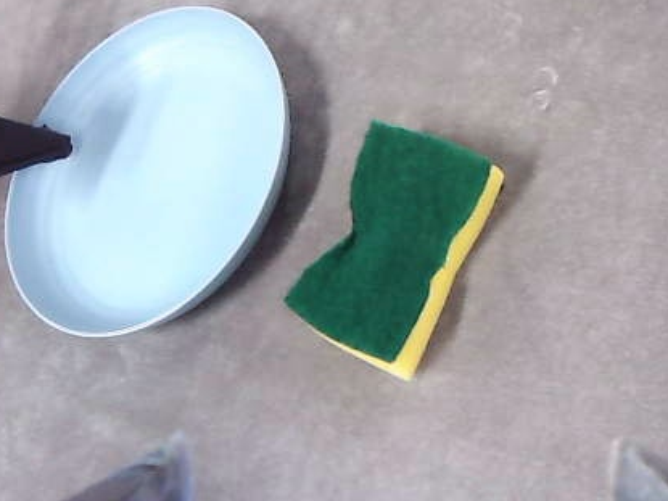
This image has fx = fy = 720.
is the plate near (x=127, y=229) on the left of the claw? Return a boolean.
true
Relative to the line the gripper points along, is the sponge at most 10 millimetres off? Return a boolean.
false
